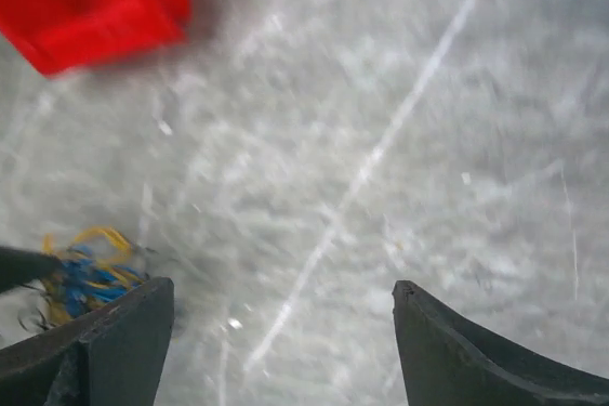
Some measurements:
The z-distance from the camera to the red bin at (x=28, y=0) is 31.3 cm.
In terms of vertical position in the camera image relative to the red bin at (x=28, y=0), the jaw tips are further down.
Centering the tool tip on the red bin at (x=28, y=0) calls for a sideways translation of 17.8 cm left.
